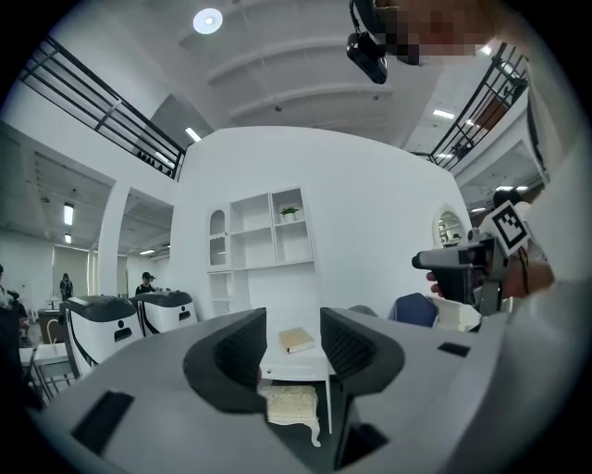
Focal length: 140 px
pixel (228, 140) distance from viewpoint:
1.9 m.
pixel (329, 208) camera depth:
1.3 m.
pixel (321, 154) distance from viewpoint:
1.5 m.
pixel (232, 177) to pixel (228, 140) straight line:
0.9 m.
